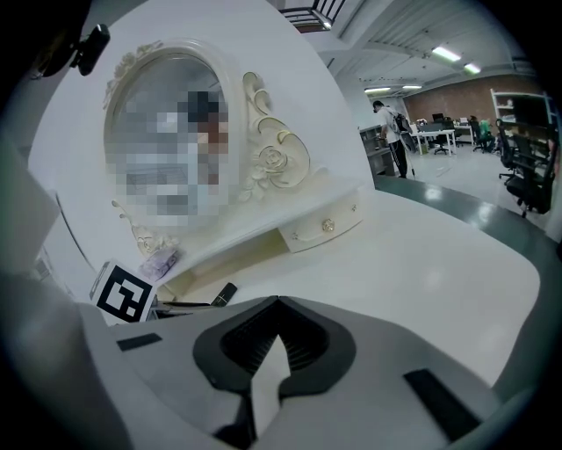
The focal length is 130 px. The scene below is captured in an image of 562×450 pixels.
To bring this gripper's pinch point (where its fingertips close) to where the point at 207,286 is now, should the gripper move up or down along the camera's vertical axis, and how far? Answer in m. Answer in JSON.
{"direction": "down", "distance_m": 0.100}

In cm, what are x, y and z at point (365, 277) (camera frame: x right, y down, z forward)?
(11.3, 6.1, 15.3)

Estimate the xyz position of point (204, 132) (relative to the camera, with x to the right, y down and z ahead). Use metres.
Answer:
(-0.192, -0.248, 0.261)

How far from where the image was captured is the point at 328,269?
0.648 ft

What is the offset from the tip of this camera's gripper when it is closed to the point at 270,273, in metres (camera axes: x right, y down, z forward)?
(-0.014, 0.032, 0.152)

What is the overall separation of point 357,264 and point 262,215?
0.240m

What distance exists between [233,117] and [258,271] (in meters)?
0.358

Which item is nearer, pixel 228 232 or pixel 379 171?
pixel 228 232

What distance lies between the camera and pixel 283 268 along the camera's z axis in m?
0.253

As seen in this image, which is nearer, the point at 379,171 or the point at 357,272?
the point at 357,272

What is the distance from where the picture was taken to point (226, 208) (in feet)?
1.091

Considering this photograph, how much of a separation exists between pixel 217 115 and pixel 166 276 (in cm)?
43.2

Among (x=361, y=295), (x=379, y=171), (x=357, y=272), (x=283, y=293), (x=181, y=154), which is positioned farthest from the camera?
(x=379, y=171)

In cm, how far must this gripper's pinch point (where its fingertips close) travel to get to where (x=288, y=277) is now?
12.4

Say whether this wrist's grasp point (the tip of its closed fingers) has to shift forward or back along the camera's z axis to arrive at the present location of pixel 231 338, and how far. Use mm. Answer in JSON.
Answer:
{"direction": "back", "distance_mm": 52}

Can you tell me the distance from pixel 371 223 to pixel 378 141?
130.60 inches

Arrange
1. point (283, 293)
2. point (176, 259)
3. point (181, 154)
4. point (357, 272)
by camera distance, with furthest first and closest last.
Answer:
point (176, 259) → point (181, 154) → point (283, 293) → point (357, 272)

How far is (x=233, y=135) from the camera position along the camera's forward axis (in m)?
0.259

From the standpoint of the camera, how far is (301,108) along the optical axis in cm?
25.3

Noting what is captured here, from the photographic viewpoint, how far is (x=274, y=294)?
0.206m

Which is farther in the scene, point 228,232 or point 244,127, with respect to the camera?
point 228,232

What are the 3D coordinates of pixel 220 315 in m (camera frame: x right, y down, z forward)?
(-0.039, 0.055, 0.075)

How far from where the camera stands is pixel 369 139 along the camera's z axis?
2.222 meters

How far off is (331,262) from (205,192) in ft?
1.114

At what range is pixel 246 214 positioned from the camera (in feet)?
1.132

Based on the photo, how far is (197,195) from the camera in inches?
12.74

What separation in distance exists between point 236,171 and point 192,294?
359 mm
